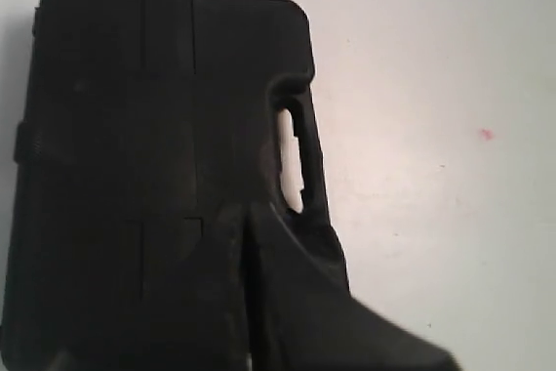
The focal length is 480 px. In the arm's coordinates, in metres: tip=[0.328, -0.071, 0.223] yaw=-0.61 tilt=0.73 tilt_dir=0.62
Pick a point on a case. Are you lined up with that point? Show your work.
Case: pixel (146, 121)
Going straight down, the gripper lands at: (154, 274)
Error right in the image ~ -0.012 m
Error up in the image ~ 0.097 m
Image right, in the arm's axes = (cos(yaw), sin(yaw)) = (cos(-0.61), sin(-0.61)) = (0.820, -0.573)
Image up, in the arm's axes = (-sin(yaw), cos(yaw)) = (0.573, 0.820)
Move = error right * image right + error up * image up = -0.012 * (0.820, -0.573) + 0.097 * (0.573, 0.820) = (0.046, 0.086) m
Goal = tip + move = (0.328, -0.071) + (0.046, 0.086) = (0.374, 0.015) m
Length of the move = sqrt(0.046**2 + 0.086**2) = 0.098 m
Lined up (within 0.02 m)? 0.098 >= 0.02, so no
